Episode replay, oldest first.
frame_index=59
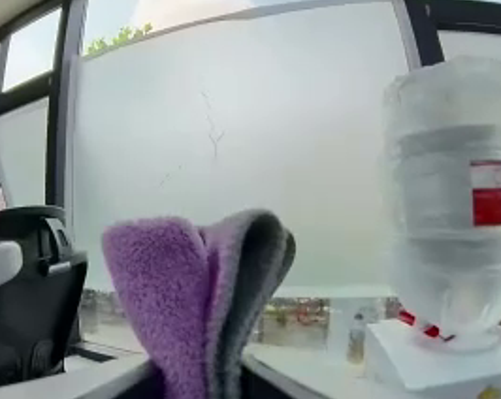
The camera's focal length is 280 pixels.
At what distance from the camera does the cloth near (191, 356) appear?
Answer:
It's about 3.4 inches away.
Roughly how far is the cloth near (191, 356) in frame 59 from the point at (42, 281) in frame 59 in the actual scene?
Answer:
29.5 inches
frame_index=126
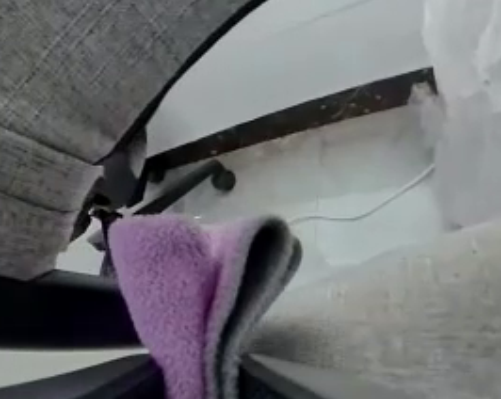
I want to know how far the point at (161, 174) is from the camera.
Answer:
That's 40.9 inches.
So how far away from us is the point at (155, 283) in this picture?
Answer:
The point at (155, 283) sits about 3.5 inches away.
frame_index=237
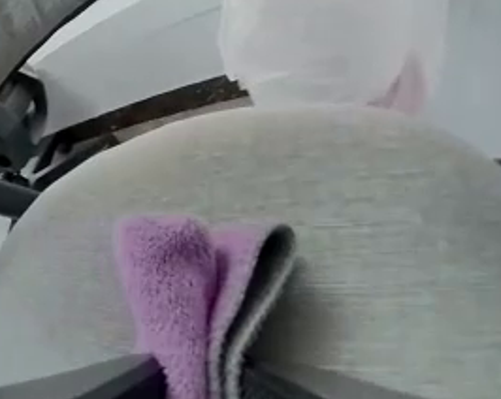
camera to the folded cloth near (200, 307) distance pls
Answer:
It's roughly 3.7 inches from the lens.
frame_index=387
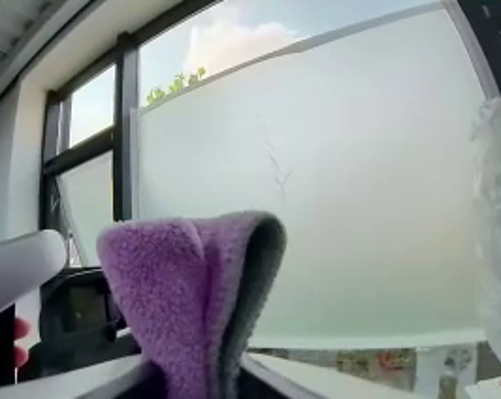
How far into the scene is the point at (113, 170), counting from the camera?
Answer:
56.4 inches.
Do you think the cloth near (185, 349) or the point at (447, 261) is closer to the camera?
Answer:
The cloth near (185, 349) is nearer.
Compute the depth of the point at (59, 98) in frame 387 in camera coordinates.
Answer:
Around 77.6 inches.
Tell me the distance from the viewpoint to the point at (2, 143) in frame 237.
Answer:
Its depth is about 18.7 inches.
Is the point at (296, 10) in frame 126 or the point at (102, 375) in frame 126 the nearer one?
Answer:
The point at (102, 375) in frame 126.
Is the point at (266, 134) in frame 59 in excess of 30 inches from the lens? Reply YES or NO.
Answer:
YES
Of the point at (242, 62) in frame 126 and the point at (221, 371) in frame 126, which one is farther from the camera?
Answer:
The point at (242, 62) in frame 126, I'd say.
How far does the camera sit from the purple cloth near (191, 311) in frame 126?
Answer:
That's 3.5 inches.
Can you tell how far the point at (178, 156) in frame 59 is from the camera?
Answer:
I'd estimate 46.5 inches.
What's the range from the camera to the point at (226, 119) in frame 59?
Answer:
Roughly 45.3 inches.
